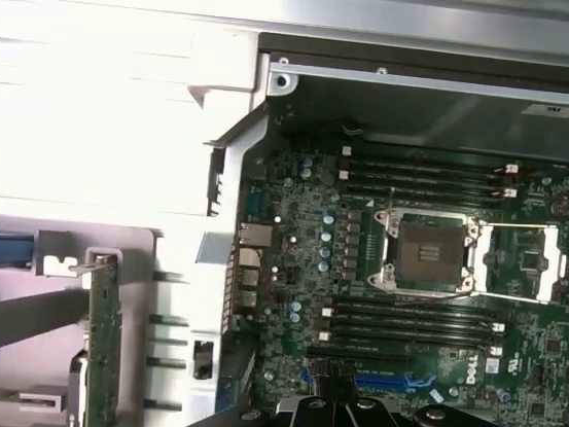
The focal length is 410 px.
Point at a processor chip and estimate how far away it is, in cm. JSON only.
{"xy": [431, 251], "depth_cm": 35.7}
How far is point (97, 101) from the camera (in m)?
0.367
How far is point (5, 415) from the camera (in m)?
0.360
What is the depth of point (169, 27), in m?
0.368
